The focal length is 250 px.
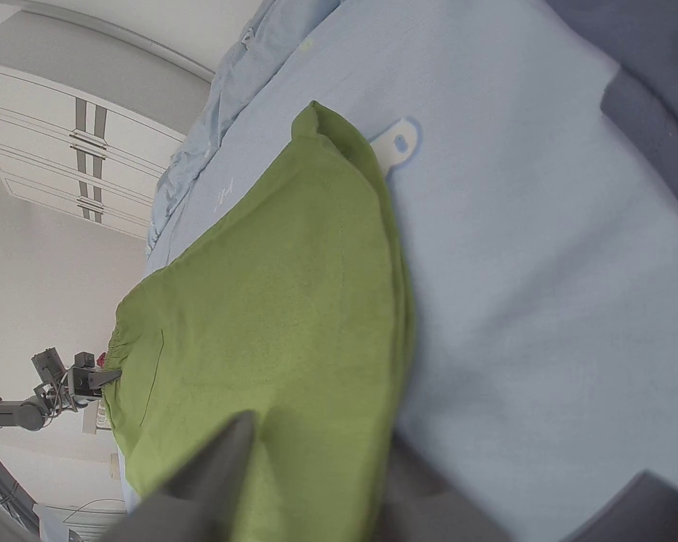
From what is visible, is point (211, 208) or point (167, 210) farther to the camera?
point (167, 210)

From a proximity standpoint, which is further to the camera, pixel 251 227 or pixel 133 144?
pixel 133 144

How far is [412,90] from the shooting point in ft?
0.35

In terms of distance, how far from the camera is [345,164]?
0.09 metres

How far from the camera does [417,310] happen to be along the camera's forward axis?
0.258 feet

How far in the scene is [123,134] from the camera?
89.9 cm

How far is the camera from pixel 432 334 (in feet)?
0.24

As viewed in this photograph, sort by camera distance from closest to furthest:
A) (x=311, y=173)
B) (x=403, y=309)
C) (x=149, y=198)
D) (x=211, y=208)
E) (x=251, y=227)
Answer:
(x=403, y=309), (x=311, y=173), (x=251, y=227), (x=211, y=208), (x=149, y=198)

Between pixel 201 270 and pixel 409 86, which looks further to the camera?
pixel 201 270

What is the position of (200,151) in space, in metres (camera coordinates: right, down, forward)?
(-0.306, -0.280, 0.482)

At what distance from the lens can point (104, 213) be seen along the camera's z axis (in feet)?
4.99

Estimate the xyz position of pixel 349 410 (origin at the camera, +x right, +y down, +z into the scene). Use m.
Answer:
(0.004, 0.040, 0.067)

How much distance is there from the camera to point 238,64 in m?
0.36

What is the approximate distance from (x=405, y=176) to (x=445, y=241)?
3.4cm

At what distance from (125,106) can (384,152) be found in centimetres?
139.8

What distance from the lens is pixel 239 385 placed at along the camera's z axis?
0.335ft

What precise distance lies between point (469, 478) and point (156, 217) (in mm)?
1085

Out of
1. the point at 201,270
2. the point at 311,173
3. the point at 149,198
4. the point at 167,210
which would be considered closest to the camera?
the point at 311,173

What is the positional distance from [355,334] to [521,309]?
1.84 inches

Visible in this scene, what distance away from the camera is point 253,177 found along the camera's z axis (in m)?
0.22

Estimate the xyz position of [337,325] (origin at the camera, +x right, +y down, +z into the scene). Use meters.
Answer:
(0.000, 0.018, 0.079)

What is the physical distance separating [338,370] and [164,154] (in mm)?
1545

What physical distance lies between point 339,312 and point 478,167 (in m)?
0.07
